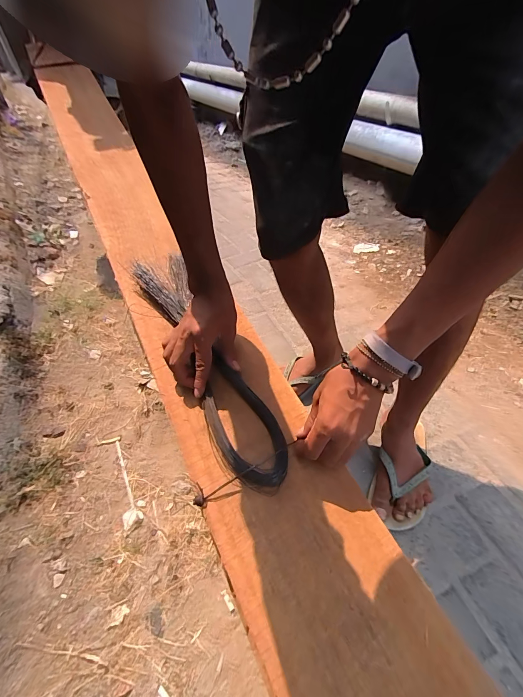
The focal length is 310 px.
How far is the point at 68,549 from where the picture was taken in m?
0.579

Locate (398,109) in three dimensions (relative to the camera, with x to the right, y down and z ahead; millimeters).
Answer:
(665, -1159, 1531)

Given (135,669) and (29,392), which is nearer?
(135,669)

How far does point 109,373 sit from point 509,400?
3.580 ft

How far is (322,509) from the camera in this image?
357mm

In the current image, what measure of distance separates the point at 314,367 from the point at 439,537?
43.9cm

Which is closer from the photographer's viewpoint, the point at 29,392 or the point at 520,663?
the point at 520,663

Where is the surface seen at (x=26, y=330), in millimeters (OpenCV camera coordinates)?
(-752, -56, 1013)

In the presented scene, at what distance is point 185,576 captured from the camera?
0.546m

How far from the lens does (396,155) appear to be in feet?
5.460

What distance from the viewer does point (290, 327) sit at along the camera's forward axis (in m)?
1.052

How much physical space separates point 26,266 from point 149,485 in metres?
1.262

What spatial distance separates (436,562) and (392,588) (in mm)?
342

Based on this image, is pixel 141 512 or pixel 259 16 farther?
pixel 141 512

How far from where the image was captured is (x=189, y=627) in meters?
0.499

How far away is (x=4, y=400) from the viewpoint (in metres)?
0.788

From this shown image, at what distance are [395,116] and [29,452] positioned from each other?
2.035 metres

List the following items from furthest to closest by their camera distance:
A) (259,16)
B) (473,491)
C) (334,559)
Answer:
(473,491), (259,16), (334,559)

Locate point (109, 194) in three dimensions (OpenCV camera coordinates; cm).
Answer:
(-35.6, -36.1, 74.7)

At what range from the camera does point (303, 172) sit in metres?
0.427

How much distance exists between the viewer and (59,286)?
1.277 meters

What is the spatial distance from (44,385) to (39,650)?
602mm

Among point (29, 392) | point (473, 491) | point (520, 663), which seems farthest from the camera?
point (29, 392)
